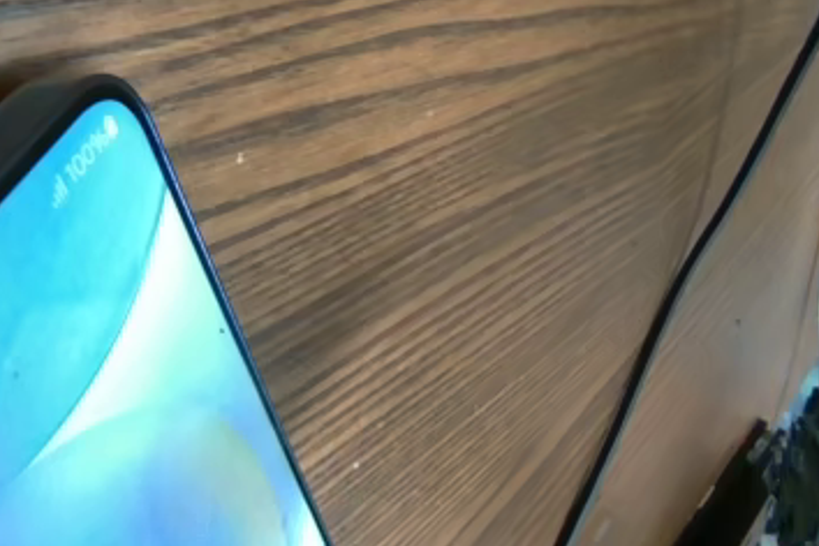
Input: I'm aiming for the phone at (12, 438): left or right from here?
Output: I'm going with left.
